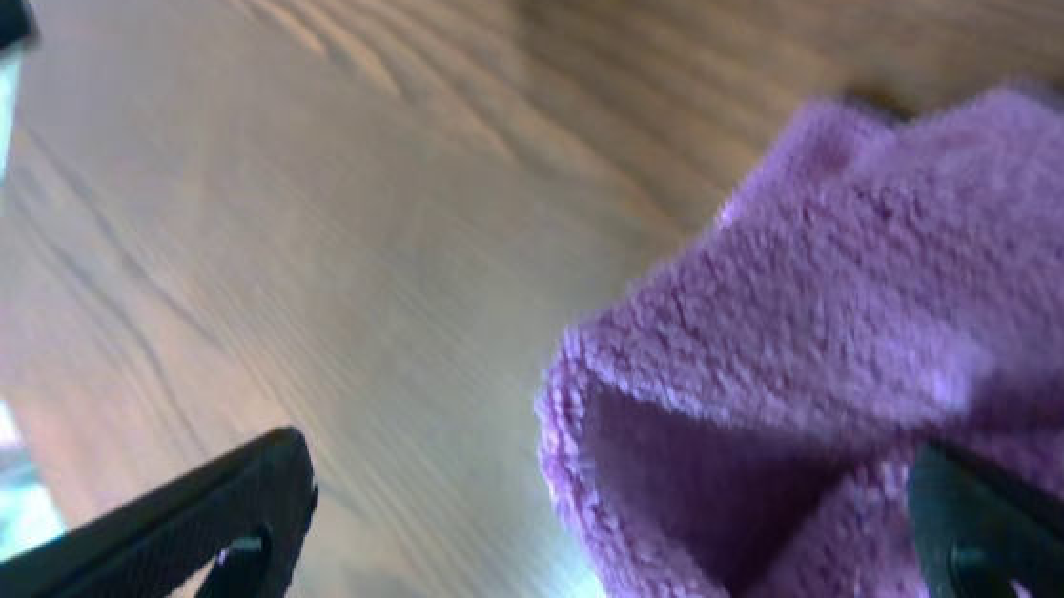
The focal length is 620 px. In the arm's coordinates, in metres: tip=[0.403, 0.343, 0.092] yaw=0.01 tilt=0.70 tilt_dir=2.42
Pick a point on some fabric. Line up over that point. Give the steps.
Fabric: at (946, 277)
Spot straight below the gripper: (787, 378)
Offset right in the image ≈ 0.044 m
Offset up in the image ≈ 0.032 m
Image right, in the arm's axes = (cos(yaw), sin(yaw)) = (cos(0.01), sin(0.01)) = (1.000, 0.010)
Image up, in the arm's axes = (-sin(yaw), cos(yaw)) = (-0.010, 1.000)
Move = offset right × image right + offset up × image up = 0.044 × (1.000, 0.010) + 0.032 × (-0.010, 1.000) = (0.044, 0.032) m
Goal = tip + move = (0.403, 0.343) + (0.044, 0.032) = (0.447, 0.375) m
Distance to move = √(0.044² + 0.032²) = 0.054 m
Lined up before the move (within 0.02 m)? 0.054 ≥ 0.02, so no
